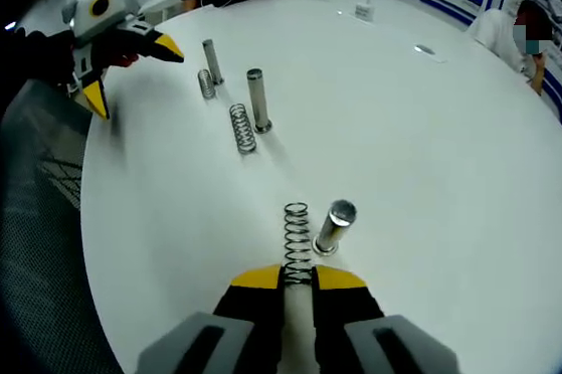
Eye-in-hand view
(1) How far should the jaws open to grab the spring at pixel (x=297, y=215)? Reply in plain English.
Solution: It's about 16 mm across.
(2) depth of the spring at pixel (x=297, y=215)
Reply in plain English.
Solution: Roughly 140 mm.
